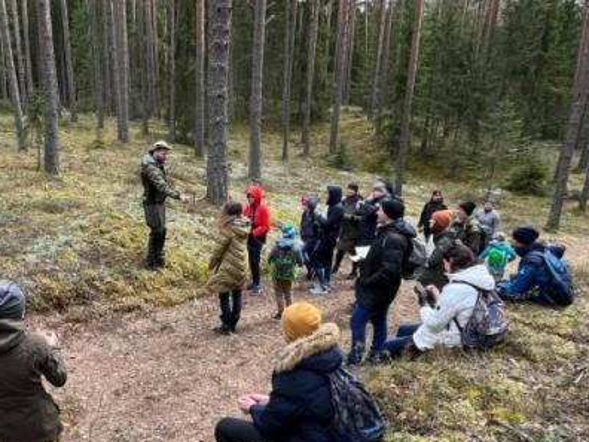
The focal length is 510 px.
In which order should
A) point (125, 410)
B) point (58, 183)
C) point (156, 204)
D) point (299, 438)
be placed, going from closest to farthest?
1. point (299, 438)
2. point (125, 410)
3. point (156, 204)
4. point (58, 183)

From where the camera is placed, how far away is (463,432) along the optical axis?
201 inches

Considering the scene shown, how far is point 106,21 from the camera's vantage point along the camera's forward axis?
25.6 m

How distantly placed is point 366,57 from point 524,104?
39.4ft

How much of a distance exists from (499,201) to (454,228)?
1513 centimetres

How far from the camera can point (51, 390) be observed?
241 inches

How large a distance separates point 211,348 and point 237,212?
2.16m

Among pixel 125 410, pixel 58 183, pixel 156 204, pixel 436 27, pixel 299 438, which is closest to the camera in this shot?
pixel 299 438

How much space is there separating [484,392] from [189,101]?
22.8 meters

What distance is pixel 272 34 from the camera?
116ft

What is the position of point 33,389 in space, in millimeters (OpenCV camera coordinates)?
(-1987, 1279, 3466)

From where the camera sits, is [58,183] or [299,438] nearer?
[299,438]

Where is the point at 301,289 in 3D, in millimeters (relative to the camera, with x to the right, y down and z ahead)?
(-3, 1474, 11214)

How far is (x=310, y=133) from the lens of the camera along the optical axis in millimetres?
34993

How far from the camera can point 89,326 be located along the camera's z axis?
26.0ft

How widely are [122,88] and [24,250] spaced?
51.2 ft

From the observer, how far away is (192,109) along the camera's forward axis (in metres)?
26.4

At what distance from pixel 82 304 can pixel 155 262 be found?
1973 mm

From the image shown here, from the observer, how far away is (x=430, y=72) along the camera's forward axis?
2905 cm

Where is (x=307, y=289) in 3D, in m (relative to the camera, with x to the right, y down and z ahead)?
(0.12, 1.47, 11.21)

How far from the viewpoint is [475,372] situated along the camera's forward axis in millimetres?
6353

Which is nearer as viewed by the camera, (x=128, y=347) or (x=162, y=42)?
(x=128, y=347)

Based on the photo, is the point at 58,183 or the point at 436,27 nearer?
the point at 58,183
